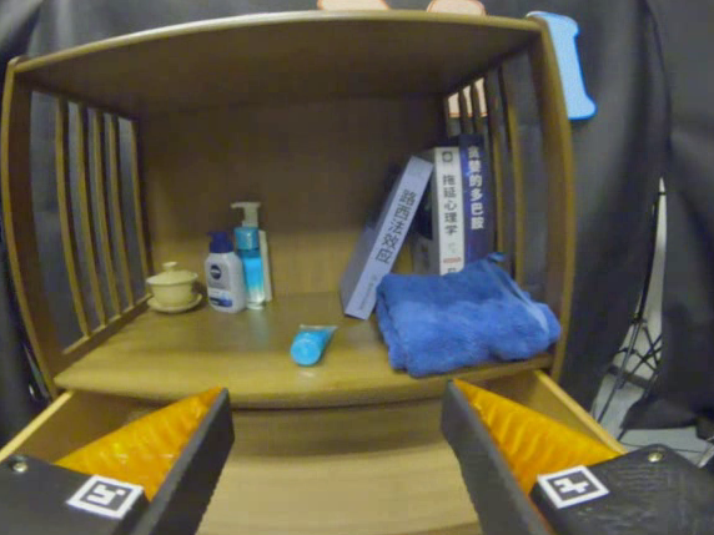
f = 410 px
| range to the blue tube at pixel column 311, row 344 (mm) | 416 |
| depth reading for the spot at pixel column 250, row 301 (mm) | 610 |
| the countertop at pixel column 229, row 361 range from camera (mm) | 425 |
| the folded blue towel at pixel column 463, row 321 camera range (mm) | 372 |
